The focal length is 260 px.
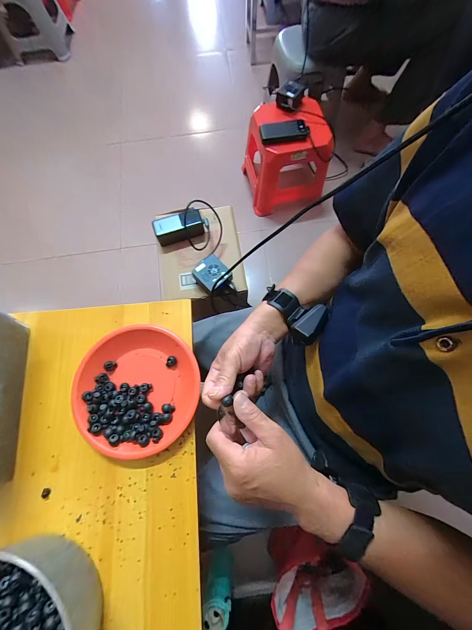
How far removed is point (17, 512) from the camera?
36.9 centimetres

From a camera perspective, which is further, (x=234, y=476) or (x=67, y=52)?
(x=67, y=52)

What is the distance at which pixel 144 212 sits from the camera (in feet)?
5.350

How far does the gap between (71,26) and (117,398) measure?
185.1cm

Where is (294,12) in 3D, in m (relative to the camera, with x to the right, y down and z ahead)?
(0.236, -1.223, 1.035)

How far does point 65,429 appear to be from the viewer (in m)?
0.409

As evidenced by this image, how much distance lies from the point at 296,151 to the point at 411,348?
2.752 ft

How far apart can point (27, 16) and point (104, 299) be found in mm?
1250

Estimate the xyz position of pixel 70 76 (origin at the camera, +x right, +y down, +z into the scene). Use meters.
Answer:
(-0.860, -1.237, 1.329)

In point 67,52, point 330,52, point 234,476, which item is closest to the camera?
point 234,476

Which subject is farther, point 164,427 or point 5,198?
point 5,198

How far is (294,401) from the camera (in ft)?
1.498

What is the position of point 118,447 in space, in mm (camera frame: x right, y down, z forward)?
(-173, 194, 377)

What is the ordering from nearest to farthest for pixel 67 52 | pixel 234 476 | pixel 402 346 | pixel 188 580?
pixel 402 346 → pixel 234 476 → pixel 188 580 → pixel 67 52

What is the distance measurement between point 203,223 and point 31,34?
4.430 ft

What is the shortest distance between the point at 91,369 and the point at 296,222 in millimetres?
916

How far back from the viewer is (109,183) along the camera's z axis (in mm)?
1514

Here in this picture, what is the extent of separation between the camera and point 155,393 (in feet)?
1.371

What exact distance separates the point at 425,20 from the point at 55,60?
1.543 m

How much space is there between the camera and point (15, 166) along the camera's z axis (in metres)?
1.274

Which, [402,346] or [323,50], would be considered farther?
[323,50]

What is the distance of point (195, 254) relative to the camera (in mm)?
690

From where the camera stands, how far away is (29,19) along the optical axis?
3.566 ft
